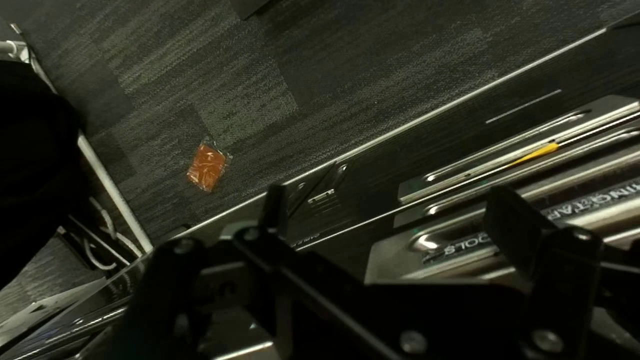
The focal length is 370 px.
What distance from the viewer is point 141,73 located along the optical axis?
47.99 inches

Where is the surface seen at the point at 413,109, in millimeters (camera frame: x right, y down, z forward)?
(258, -203, 1032)

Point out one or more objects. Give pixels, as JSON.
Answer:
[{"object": "handles", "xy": [440, 244]}]

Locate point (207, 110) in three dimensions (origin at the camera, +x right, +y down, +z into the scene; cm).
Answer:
(-37.1, -23.1, 119.2)

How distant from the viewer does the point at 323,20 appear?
1032 mm

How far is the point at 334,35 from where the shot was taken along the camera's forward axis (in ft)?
3.395

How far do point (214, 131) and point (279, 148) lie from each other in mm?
232

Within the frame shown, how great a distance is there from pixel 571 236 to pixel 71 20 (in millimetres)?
1551

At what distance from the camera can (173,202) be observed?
4.320 ft

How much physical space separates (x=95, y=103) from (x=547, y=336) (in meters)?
1.516

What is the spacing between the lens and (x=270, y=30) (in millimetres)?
1076

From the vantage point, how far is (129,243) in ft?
4.497

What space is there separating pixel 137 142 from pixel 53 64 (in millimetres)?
405

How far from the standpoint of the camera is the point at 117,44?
1.215 m

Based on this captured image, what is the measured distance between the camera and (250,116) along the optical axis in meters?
1.160
